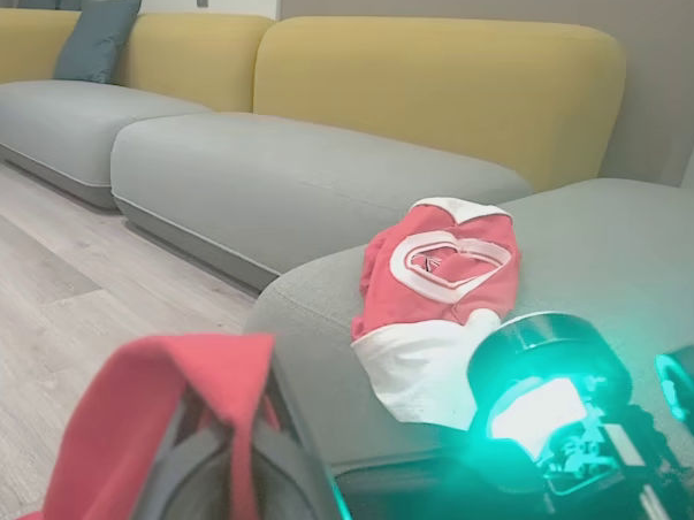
Q1. Between the seat at (616, 239) and the yellow-backed sofa at (328, 79), what's the distance? Roughly is fine.
A1. 128 centimetres.

Q2. Estimate the distance between the camera and the point at (185, 139). Roughly is fine.
A2. 158 centimetres.

Q3. Is the seat at (616, 239) farther from the camera than the point at (60, 199)?
A3. No.

Q4. What is the direct line distance between the point at (94, 69) and the point at (406, 32)? Roughly is fine.
A4. 160 centimetres.

Q5. Measure how much further back the point at (94, 69) is relative to the yellow-backed sofa at (328, 79). Roughly is fine.
A5. 61 centimetres.

Q6. Which is closer to the camera if you compare the point at (337, 243) and the point at (402, 377)?
A6. The point at (402, 377).

Q7. What depth would a depth sensor at the camera report for the point at (335, 79)? Roughly is fine.
A7. 194 centimetres.

Q8. I'd like the distance from the camera to the point at (406, 32). Roughly is fine.
A8. 178 centimetres.

